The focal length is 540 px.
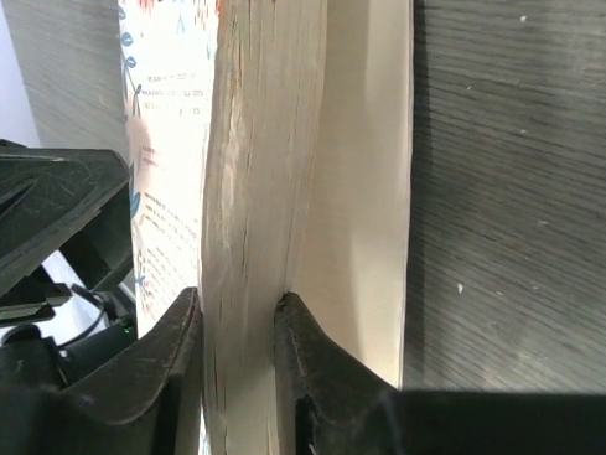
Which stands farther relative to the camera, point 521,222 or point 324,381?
point 521,222

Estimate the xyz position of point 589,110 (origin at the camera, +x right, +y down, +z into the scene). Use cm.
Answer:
(6.2, -2.5, 12.3)

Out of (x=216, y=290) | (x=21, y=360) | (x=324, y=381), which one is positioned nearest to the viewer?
(x=324, y=381)

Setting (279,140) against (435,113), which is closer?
(279,140)

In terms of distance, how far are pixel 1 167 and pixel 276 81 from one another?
0.129m

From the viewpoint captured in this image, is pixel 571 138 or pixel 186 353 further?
pixel 571 138

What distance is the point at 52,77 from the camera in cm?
44.1

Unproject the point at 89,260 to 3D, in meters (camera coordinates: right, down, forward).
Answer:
(-0.104, 0.016, 0.253)

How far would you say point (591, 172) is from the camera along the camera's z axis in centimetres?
12.7

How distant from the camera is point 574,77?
0.402ft

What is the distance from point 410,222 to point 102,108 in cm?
27.1

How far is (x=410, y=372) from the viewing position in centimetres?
20.2

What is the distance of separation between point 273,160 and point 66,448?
0.301 feet

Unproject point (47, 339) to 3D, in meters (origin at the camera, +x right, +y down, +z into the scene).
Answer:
(-0.210, 0.092, 0.419)

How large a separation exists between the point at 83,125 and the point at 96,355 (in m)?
0.187

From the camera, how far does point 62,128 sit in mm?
469

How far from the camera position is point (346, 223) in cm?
17.9

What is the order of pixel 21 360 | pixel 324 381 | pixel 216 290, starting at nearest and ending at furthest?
pixel 324 381 → pixel 216 290 → pixel 21 360

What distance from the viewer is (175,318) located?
0.377 ft

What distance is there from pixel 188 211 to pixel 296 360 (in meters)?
0.065

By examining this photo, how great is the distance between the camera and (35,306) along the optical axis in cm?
22.7

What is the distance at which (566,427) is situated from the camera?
3.4cm
